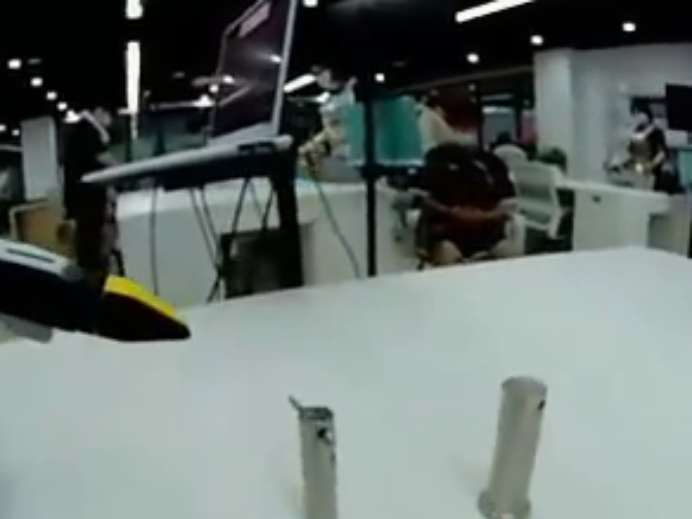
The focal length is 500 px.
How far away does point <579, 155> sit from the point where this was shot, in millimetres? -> 5594 millimetres
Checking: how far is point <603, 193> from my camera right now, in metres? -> 3.147 metres
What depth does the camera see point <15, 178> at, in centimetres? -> 420.5 centimetres
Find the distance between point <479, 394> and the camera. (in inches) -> 12.5 inches
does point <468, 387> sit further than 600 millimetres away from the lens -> no
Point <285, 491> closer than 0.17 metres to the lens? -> no
